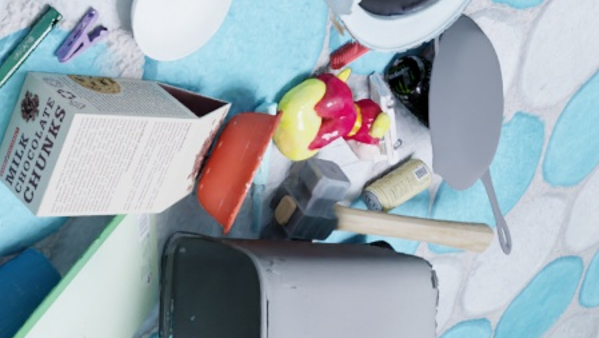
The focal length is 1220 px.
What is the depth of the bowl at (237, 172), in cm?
115.6
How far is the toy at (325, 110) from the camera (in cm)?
124.7
